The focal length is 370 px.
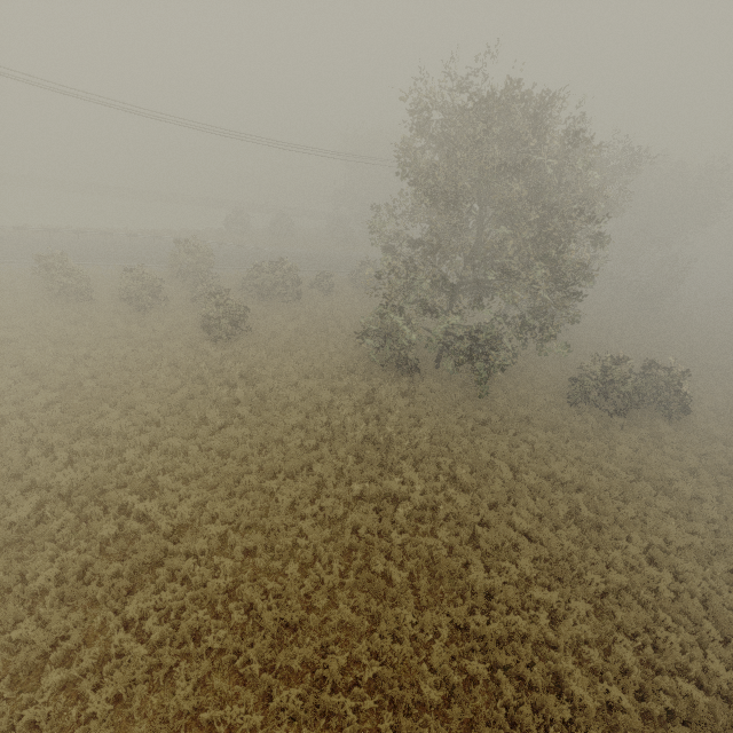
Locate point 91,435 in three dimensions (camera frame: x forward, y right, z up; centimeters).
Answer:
(1394, -1047, -264)

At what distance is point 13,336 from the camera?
18.6 m

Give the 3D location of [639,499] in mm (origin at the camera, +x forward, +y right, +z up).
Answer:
(15750, 11739, -5734)

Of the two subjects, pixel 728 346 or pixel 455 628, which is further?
pixel 728 346

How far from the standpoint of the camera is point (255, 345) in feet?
68.8

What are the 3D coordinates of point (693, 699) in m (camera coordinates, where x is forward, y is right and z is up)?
(9.18, 8.19, -8.33)

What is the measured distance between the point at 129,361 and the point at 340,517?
1304cm

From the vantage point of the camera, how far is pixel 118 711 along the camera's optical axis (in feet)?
25.0

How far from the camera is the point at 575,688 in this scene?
8.79 meters

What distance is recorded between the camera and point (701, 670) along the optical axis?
10.2 meters

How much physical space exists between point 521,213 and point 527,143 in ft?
9.59

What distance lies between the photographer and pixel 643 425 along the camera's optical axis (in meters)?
20.7

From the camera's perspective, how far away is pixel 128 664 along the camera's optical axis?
828 centimetres

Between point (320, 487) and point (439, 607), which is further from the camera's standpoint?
point (320, 487)

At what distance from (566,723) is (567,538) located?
5.69 meters

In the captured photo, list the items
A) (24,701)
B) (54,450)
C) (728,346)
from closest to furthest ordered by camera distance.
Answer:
1. (24,701)
2. (54,450)
3. (728,346)

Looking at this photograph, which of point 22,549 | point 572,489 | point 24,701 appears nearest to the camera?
point 24,701

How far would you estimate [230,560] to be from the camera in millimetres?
10703

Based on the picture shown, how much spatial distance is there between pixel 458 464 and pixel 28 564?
14071mm

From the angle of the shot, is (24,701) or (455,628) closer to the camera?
(24,701)
